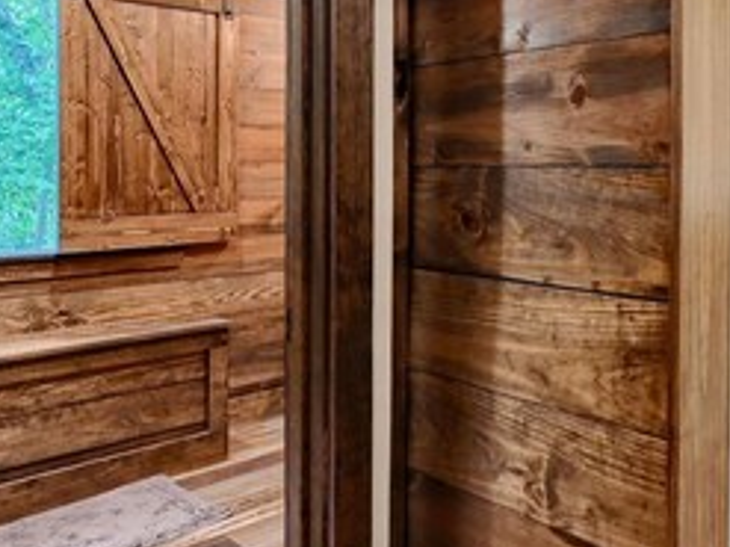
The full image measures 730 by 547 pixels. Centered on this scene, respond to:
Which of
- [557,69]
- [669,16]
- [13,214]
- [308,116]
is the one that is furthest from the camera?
[13,214]

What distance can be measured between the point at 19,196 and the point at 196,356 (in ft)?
3.10

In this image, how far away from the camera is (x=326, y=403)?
1360mm

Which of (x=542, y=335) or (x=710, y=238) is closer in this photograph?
(x=710, y=238)

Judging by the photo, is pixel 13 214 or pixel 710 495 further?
pixel 13 214

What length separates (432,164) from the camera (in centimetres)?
133

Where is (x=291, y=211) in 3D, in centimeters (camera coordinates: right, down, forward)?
(-10, -11, 137)

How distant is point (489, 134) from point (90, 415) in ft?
9.11

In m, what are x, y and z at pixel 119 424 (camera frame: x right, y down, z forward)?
(-0.90, 0.57, 3.67)

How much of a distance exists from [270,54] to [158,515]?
2.16m

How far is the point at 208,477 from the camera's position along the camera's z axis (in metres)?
3.76

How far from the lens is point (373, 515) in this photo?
4.68ft

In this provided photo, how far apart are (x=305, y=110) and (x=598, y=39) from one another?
0.50 meters

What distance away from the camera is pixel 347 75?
129 cm

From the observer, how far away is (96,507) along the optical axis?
11.6 ft

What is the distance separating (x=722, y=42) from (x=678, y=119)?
5.7 inches

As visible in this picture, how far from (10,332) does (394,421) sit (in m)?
2.68

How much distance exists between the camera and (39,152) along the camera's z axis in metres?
3.69

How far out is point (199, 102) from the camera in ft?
13.2

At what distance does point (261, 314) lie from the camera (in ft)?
14.2

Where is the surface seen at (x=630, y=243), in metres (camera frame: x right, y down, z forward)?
(0.35, -0.04, 0.99)

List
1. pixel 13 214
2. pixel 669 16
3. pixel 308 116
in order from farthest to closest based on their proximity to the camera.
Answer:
pixel 13 214
pixel 308 116
pixel 669 16
